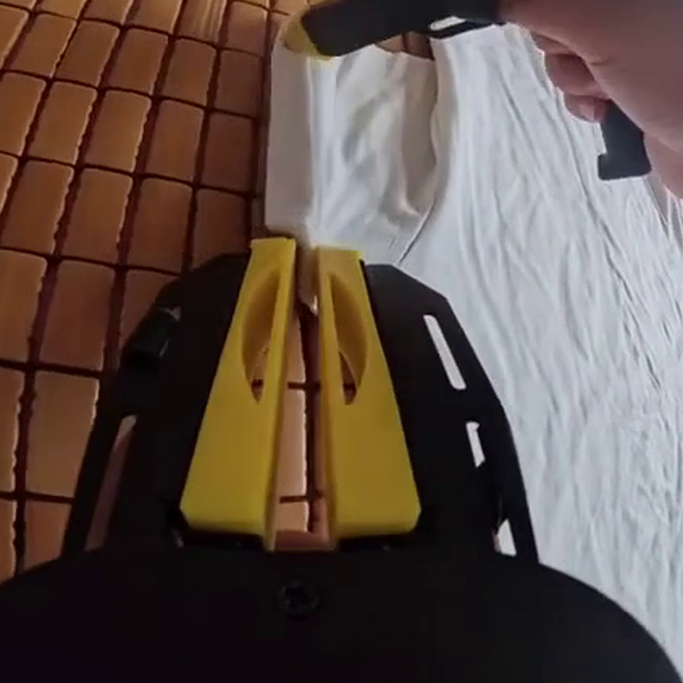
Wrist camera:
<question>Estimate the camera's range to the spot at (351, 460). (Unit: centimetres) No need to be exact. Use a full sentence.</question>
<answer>The spot at (351, 460) appears at a camera distance of 7 centimetres.</answer>
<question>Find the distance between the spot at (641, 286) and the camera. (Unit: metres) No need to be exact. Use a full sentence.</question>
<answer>Relative to the camera, the spot at (641, 286) sits at a depth of 0.33 metres.</answer>
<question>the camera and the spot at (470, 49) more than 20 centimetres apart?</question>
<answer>Yes.</answer>
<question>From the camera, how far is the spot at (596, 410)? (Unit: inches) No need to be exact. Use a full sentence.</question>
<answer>The distance between the lens and the spot at (596, 410) is 10 inches.</answer>
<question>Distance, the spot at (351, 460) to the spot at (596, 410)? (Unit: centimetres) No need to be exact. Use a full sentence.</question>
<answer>The actual distance between the spot at (351, 460) and the spot at (596, 410) is close to 24 centimetres.</answer>
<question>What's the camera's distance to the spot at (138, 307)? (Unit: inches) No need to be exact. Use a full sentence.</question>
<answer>Looking through the camera, the spot at (138, 307) is about 6 inches away.</answer>
